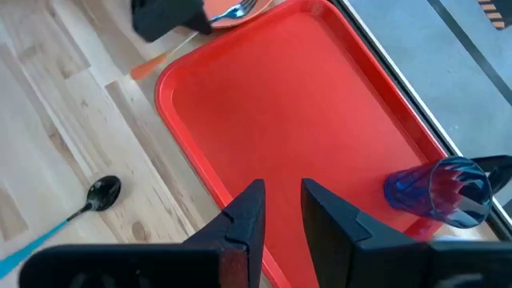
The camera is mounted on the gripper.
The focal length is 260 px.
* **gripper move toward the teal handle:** 35 centimeters left, 21 centimeters down, 17 centimeters forward
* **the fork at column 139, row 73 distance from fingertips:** 39 centimeters
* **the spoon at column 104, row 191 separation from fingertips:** 34 centimeters
